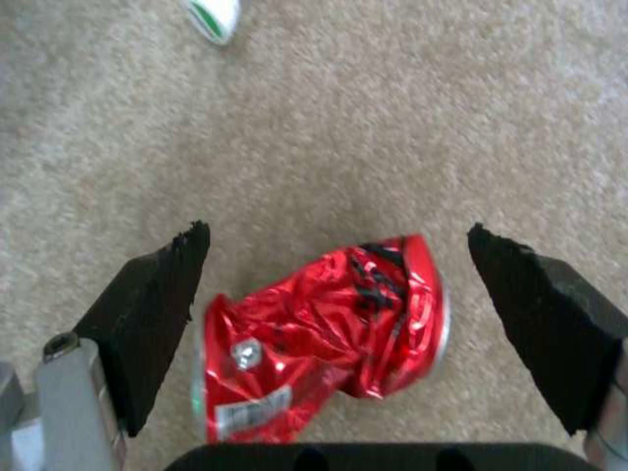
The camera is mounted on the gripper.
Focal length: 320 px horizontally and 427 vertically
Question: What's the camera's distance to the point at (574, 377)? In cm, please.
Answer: 7.7 centimeters

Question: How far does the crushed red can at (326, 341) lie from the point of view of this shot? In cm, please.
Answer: 14.0 centimeters

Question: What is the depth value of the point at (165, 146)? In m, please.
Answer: 0.194 meters

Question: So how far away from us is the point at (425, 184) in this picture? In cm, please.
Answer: 19.9 centimeters

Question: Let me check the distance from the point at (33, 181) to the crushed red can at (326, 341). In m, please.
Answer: 0.184 meters

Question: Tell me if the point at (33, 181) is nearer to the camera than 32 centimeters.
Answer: Yep

